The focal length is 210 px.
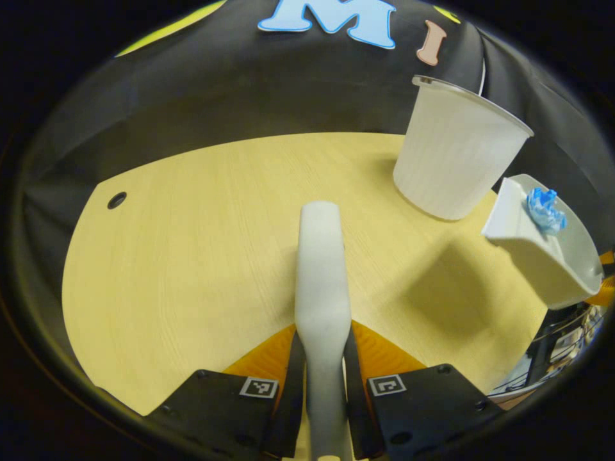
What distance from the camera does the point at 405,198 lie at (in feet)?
0.92

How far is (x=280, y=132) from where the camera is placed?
0.39m

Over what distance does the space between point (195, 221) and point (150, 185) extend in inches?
6.13

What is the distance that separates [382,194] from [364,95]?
0.30 m

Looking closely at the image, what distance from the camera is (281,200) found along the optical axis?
0.25m

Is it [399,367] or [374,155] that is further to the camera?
[374,155]

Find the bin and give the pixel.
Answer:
(455, 159)

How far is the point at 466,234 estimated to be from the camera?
248 mm

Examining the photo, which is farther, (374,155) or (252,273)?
(374,155)

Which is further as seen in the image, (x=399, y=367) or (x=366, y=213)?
(x=366, y=213)

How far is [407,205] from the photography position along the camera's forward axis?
10.66 inches

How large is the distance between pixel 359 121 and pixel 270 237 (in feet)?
1.33

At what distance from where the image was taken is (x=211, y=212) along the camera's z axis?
230 millimetres

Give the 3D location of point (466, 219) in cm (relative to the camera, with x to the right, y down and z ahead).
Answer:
(27.2, -2.3, 27.2)

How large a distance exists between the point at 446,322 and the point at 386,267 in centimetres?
10.5

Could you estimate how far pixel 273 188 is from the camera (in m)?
0.27

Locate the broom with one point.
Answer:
[321,269]

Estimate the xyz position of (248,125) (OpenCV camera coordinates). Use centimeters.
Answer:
(-12.2, -24.1, 34.7)

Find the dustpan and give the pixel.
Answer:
(545, 256)

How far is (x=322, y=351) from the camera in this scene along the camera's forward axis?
9.6cm
